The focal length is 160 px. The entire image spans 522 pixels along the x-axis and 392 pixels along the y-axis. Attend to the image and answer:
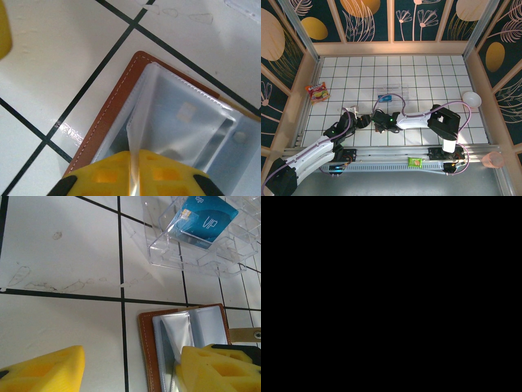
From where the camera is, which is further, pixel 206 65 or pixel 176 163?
pixel 206 65

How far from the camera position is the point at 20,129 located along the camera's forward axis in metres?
0.11

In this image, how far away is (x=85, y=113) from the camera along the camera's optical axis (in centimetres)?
10.9

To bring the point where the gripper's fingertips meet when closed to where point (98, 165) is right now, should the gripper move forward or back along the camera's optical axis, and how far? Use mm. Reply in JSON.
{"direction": "back", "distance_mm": 20}

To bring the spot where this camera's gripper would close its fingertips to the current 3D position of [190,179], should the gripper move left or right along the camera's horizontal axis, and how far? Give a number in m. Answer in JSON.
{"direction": "right", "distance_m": 0.021}

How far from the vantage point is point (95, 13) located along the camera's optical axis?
0.11 metres

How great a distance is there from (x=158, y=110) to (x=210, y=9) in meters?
0.07

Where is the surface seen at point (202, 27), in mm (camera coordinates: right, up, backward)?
(48, 47, -105)

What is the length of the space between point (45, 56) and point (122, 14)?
0.202 feet

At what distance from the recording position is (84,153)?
107 mm

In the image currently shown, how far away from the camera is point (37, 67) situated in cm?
11.3

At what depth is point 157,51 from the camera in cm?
10.7

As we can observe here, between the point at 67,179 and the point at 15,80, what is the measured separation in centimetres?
8.9

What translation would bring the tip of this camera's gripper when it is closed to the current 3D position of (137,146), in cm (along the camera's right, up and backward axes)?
(0.3, 0.5, -0.9)

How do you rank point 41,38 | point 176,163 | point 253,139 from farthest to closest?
point 41,38
point 253,139
point 176,163

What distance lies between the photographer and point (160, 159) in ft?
0.25

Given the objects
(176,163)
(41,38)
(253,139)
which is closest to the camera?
(176,163)

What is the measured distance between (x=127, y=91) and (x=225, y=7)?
0.276ft

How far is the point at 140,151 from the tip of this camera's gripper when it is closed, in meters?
0.01

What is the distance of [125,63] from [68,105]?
48 millimetres

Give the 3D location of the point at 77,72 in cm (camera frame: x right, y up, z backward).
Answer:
(-3.7, 1.9, -11.1)

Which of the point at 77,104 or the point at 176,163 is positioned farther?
the point at 77,104

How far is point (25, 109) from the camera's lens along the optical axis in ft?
0.37

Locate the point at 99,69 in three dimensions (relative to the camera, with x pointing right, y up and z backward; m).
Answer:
(-0.021, 0.020, -0.110)

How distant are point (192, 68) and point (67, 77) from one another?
8.5 cm

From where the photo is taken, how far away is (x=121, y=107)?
0.11m
